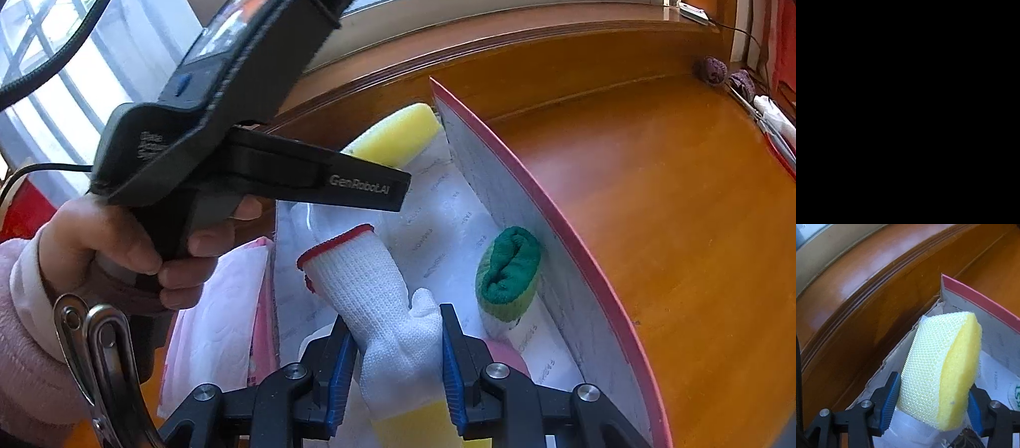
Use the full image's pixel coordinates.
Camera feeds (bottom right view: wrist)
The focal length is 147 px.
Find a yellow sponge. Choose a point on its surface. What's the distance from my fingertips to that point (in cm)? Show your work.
Where the fingertips would meet: pixel (929, 375), depth ≈ 13.1 cm
Yellow sponge: pixel (942, 370), depth ≈ 8.8 cm
Forward = object depth − fingertip depth = 8.8 − 13.1 = -4.3 cm
Right of the fingertips ≈ 0.8 cm
Down from the fingertips ≈ -1.4 cm
Distance = √(forward² + right² + down²) = √((-4.3)² + 0.8² + (-1.4)²) = 4.6 cm
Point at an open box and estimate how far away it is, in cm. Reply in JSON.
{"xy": [1018, 328], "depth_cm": 10.1}
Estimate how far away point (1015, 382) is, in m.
0.159
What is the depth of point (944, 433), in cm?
14.3
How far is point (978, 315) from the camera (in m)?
0.128
